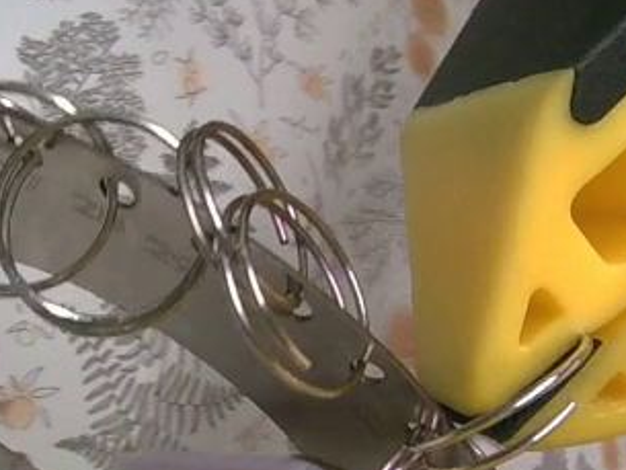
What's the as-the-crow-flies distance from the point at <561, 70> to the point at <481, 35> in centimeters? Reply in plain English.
It comes to 3.2 cm.
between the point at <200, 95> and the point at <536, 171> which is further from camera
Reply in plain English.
The point at <200, 95> is the more distant one.
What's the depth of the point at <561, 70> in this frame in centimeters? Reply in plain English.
It's 8.0 cm away.
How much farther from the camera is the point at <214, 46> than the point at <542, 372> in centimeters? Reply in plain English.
I'd say 26.5 cm.
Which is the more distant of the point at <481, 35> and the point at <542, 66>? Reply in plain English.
The farther one is the point at <481, 35>.
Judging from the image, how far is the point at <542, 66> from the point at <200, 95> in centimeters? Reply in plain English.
Roughly 27.0 cm.
